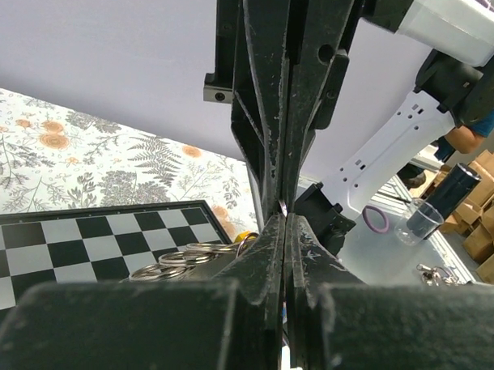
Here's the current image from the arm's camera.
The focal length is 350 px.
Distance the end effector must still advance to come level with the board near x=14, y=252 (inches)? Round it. 4 inches
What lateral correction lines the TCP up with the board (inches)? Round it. Left: 11 inches
